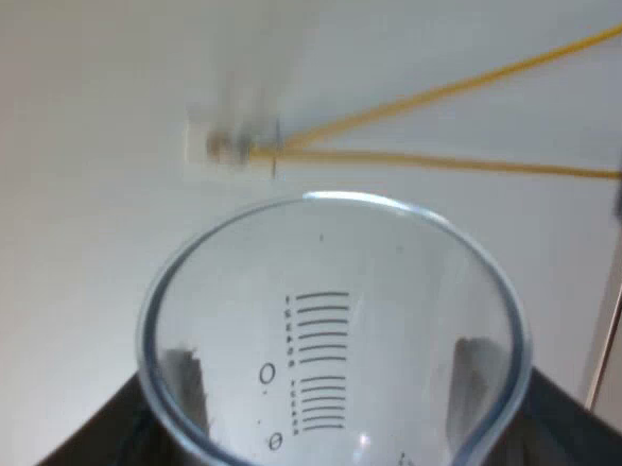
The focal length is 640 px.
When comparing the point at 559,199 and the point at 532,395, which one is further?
the point at 559,199

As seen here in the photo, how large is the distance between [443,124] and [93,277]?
0.49 metres

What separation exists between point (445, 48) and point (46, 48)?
0.48m

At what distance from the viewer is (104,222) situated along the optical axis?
0.81 metres

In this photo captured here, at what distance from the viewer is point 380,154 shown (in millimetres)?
841

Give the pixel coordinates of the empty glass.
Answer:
[329,349]

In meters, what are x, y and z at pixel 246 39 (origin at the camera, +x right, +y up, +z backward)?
(-0.077, 0.231, -0.778)

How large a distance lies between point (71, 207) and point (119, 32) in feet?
0.71

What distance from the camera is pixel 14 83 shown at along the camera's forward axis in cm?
75.3

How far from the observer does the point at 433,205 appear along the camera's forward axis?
2.868 feet

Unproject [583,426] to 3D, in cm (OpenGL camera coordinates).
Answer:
(3.5, -2.5, -8.3)

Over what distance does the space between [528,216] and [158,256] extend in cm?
50.3

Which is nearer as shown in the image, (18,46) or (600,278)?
(18,46)

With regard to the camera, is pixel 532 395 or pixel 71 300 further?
pixel 71 300

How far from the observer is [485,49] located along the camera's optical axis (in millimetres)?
840

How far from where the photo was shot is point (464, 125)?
85.6 cm

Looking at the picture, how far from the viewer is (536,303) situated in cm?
92.2

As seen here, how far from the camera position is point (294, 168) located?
0.82 m
